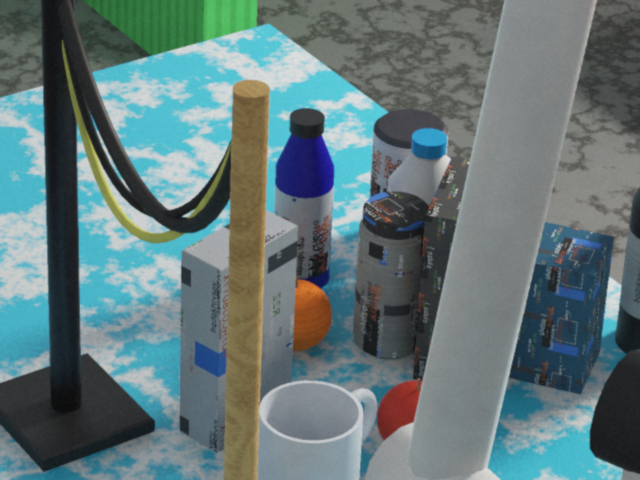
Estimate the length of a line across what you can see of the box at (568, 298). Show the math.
True size ≈ 13.3 cm
Opposite edges: (548, 386), (585, 231)
Size in pixels = √((585 − 548)² + (386 − 231)²) = 159 px
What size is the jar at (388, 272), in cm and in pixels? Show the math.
True size ≈ 14.3 cm
Opposite edges: (380, 358), (396, 191)
Size in pixels = √((396 − 380)² + (358 − 191)²) = 168 px
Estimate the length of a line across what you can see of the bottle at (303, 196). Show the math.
True size ≈ 15.5 cm
Opposite edges: (300, 279), (307, 108)
Size in pixels = √((307 − 300)² + (279 − 108)²) = 171 px
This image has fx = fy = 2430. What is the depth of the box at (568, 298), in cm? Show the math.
Depth = focal length × true size ÷ size in pixels = 2430 × 13.3 ÷ 159 = 203.3 cm
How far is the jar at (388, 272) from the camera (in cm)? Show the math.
Depth = focal length × true size ÷ size in pixels = 2430 × 14.3 ÷ 168 = 206.8 cm
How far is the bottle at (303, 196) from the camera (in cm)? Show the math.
Depth = focal length × true size ÷ size in pixels = 2430 × 15.5 ÷ 171 = 220.3 cm
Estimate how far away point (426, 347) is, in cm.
200.6
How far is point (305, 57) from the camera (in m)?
2.494
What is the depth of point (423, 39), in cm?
406.5
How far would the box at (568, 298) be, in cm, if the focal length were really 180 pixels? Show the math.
Depth = focal length × true size ÷ size in pixels = 180 × 13.3 ÷ 159 = 15.1 cm
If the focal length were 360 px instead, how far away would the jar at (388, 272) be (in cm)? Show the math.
Depth = focal length × true size ÷ size in pixels = 360 × 14.3 ÷ 168 = 30.6 cm
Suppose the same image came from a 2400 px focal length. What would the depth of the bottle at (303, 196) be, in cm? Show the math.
Depth = focal length × true size ÷ size in pixels = 2400 × 15.5 ÷ 171 = 217.5 cm
